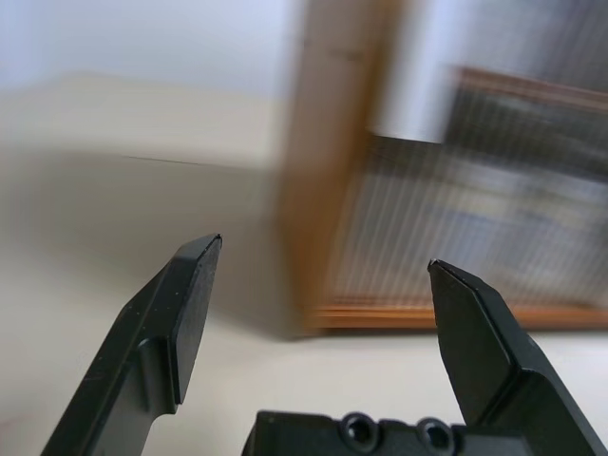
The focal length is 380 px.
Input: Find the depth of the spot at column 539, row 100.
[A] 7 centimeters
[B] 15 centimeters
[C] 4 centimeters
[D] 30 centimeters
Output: [B] 15 centimeters
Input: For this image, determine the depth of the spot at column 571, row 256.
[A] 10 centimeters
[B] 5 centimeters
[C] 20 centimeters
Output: [C] 20 centimeters
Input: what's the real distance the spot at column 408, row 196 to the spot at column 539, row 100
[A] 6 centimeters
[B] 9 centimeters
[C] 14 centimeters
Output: [A] 6 centimeters
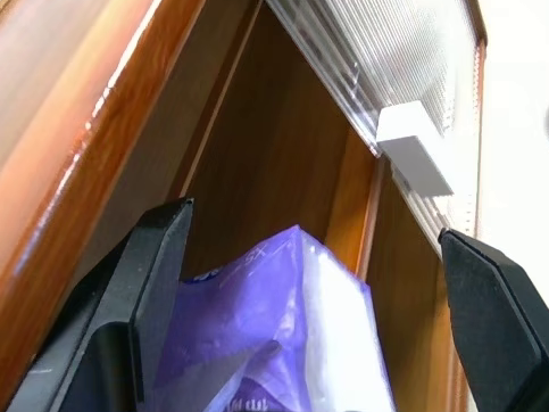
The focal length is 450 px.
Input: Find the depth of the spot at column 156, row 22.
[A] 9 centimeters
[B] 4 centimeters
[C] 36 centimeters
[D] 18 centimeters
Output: [A] 9 centimeters
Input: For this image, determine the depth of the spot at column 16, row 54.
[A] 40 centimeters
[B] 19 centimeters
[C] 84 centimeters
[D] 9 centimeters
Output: [D] 9 centimeters
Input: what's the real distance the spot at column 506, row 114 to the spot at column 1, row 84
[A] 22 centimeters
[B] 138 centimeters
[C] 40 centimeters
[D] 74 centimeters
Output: [C] 40 centimeters
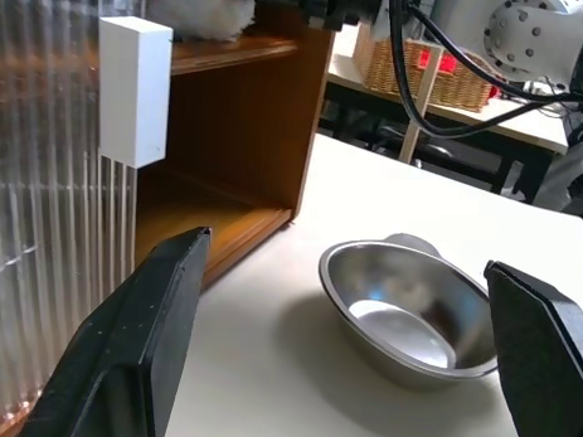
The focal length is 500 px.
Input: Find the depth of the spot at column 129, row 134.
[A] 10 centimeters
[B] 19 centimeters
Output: [B] 19 centimeters
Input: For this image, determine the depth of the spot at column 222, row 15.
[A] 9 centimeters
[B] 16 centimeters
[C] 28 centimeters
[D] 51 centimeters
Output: [C] 28 centimeters
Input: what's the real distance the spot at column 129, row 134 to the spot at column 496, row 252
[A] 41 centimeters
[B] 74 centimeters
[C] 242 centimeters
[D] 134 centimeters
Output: [A] 41 centimeters
